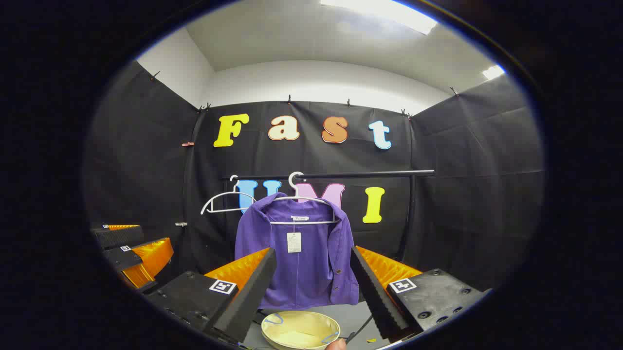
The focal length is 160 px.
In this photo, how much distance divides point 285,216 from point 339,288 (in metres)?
0.441

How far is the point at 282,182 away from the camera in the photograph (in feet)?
3.449

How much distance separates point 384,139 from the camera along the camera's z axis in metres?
1.152

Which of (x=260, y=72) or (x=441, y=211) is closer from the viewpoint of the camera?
(x=441, y=211)

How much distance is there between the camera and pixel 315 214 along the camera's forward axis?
0.545 metres

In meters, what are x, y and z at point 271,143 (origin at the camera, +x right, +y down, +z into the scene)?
(-0.298, -0.295, 1.079)

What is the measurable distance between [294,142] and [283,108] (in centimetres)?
37.0

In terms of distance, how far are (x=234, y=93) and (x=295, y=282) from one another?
5.963ft

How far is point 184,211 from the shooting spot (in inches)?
34.12

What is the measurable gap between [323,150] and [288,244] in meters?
0.794

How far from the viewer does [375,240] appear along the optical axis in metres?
1.091

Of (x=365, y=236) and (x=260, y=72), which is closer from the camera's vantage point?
(x=365, y=236)

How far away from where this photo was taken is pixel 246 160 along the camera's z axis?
104.5 centimetres

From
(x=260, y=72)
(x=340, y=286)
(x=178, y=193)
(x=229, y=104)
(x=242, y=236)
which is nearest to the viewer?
(x=242, y=236)

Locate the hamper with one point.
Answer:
[299,330]

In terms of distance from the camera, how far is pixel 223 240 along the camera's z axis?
96.4 centimetres

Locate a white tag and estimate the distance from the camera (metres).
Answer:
(293, 242), 0.506 metres

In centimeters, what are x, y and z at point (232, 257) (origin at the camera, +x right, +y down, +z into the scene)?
(-63.0, 71.1, 97.0)

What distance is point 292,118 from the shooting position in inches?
43.97
